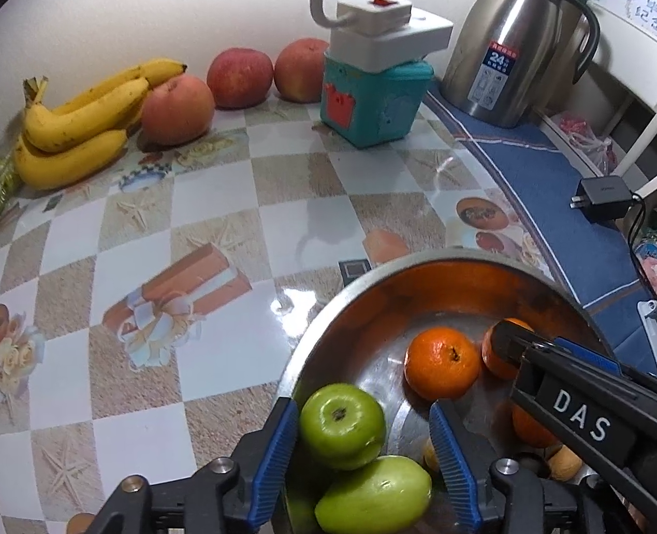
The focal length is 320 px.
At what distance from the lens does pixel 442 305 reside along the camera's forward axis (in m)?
0.187

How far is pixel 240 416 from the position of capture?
149 millimetres

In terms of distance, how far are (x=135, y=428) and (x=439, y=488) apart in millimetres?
174

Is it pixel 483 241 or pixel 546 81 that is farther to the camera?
pixel 546 81

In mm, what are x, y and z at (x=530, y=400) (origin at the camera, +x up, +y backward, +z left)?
(-37, -73, -59)

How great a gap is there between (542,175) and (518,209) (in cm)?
10.6

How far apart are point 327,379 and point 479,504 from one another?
0.102m

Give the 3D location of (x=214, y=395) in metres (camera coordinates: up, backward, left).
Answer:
(-0.067, -0.154, 0.063)

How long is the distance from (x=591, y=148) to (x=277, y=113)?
49.0 cm

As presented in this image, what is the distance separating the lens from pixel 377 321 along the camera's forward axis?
0.558ft

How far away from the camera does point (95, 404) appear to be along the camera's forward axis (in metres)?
0.141

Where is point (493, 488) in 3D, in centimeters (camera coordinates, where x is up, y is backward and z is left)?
(-5.3, -5.6, -4.0)

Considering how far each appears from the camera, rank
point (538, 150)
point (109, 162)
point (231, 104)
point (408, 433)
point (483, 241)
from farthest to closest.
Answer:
point (538, 150), point (231, 104), point (109, 162), point (483, 241), point (408, 433)

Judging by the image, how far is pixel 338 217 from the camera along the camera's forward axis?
22.7 cm

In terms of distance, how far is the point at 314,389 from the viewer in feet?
0.457

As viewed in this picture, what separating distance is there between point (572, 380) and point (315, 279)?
0.508 feet

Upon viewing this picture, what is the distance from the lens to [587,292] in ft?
0.719

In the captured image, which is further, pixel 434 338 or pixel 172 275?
pixel 172 275

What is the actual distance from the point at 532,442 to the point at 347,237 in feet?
0.575

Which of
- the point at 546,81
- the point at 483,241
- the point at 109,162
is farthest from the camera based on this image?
the point at 546,81

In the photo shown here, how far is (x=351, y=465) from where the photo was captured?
105 mm

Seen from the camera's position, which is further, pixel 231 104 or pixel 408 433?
pixel 231 104

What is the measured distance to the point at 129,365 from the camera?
0.517 ft
